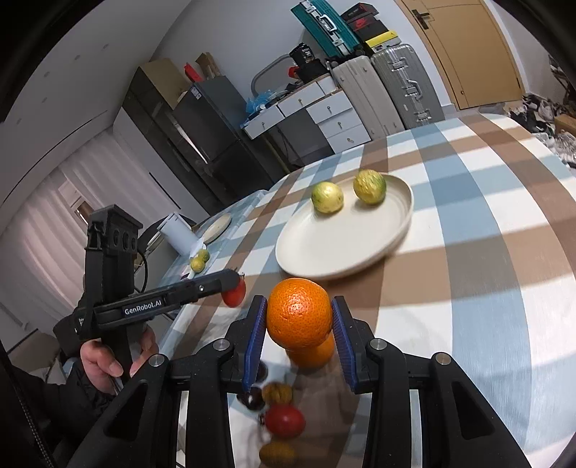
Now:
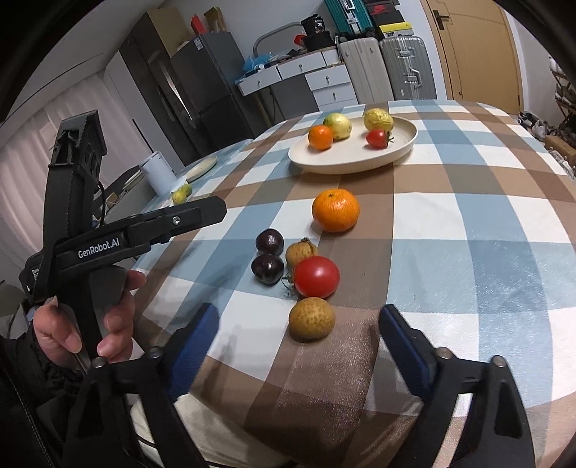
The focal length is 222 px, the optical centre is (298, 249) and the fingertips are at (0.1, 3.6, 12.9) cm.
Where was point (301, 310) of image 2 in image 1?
[267, 453]
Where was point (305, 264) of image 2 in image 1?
[275, 411]
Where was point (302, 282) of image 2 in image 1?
[273, 425]
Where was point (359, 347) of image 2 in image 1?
out of view
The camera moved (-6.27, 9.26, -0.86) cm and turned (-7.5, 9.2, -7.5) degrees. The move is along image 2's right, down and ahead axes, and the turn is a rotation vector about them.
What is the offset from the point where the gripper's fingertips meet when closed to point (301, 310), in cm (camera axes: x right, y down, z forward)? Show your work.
Same point in image 1: (267, 453)
Lens distortion: too large to triangulate
Estimated depth ≈ 12.9 cm
Right of the camera ≈ 0.2 cm
Down from the camera ≈ 3.7 cm
Offset = (right, down, depth) − fingertips = (0.2, 3.7, 12.9) − (0.1, 3.6, 12.9) = (0.1, 0.1, 0.0) cm
Between the fingers? yes
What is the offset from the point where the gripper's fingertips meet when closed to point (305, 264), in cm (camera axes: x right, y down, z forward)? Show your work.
Same point in image 1: (275, 411)
Lens distortion: too large to triangulate
Estimated depth ≈ 15.0 cm
Right of the camera = (x − centre x) × depth ÷ focal length = (305 − 298) × 15.0 ÷ 222 = 0.5 cm
Down from the camera = (y − centre y) × depth ÷ focal length = (264 − 249) × 15.0 ÷ 222 = 1.0 cm
Offset = (right, down, depth) − fingertips = (0.5, 1.0, 15.0) − (0.1, 3.6, 12.9) = (0.4, -2.6, 2.1) cm
Between the fingers? no
